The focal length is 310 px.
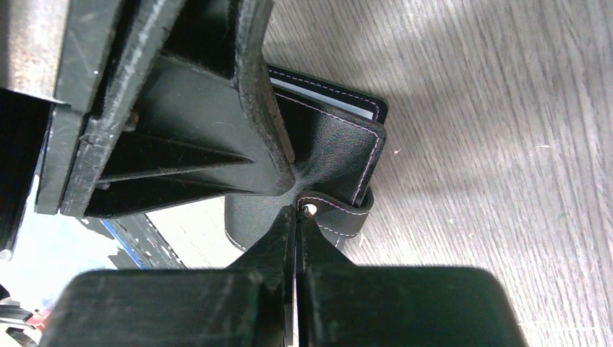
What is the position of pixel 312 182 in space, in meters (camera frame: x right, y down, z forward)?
(0.004, 0.002, 0.141)

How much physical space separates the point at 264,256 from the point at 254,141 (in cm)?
3.4

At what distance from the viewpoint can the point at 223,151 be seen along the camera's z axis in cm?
9.7

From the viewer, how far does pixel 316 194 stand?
0.140 m

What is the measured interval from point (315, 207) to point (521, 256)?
0.101 meters

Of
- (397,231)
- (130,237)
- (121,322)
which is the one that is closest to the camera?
(121,322)

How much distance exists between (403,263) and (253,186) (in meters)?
0.105

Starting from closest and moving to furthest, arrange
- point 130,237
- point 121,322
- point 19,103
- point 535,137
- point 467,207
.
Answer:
point 121,322, point 19,103, point 535,137, point 467,207, point 130,237

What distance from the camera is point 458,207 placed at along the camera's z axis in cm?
14.6

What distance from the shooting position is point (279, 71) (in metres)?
0.142

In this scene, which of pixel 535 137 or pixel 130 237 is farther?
pixel 130 237

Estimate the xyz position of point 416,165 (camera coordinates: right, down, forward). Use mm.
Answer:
(52, -6, 143)

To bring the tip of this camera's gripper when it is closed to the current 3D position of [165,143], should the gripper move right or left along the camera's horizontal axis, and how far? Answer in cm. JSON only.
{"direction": "left", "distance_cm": 3.5}

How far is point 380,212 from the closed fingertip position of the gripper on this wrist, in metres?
0.047

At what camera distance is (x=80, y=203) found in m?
0.077

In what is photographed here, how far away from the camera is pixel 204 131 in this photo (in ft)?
0.283

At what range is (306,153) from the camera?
0.134m

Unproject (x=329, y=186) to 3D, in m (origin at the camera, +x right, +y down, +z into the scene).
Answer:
(0.012, 0.004, 0.138)

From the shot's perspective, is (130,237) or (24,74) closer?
(24,74)

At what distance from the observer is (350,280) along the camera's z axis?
34 mm

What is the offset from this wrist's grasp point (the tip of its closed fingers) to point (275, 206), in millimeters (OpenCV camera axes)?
(-11, -3, 15)

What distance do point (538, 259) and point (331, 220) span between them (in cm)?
9.8

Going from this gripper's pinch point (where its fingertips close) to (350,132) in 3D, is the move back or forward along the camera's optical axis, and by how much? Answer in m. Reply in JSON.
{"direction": "back", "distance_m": 0.028}

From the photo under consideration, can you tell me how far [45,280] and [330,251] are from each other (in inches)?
21.97

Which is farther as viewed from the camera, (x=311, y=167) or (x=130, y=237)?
(x=130, y=237)

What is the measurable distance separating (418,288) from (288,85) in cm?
12.3

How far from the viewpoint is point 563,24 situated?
0.099 meters
